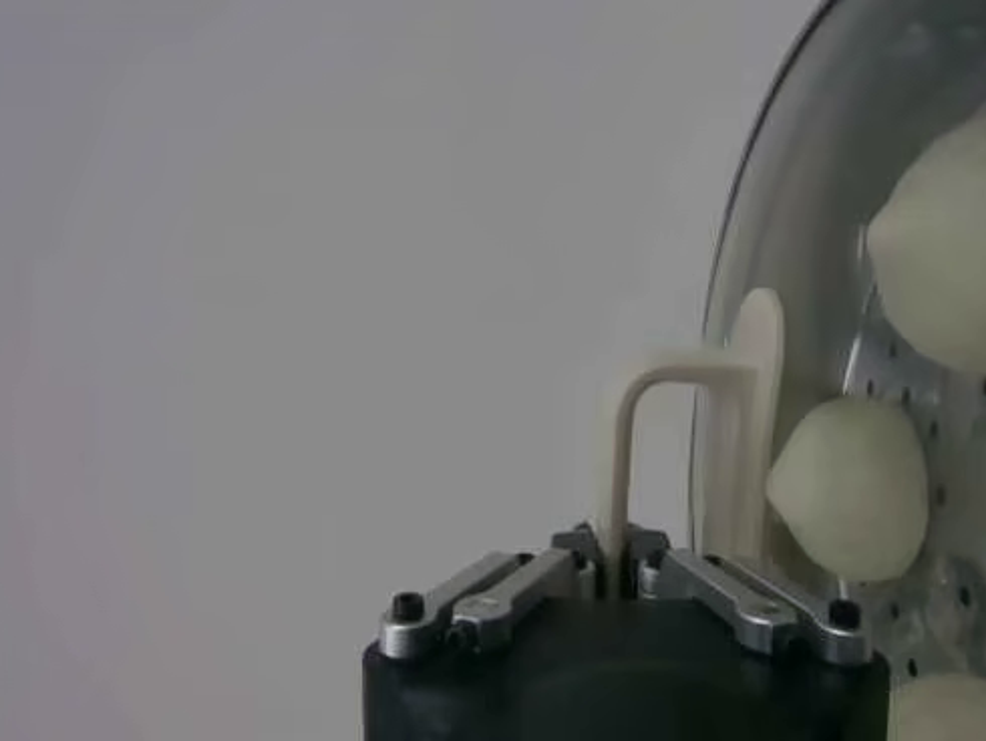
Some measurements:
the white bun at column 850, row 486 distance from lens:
24.7 centimetres
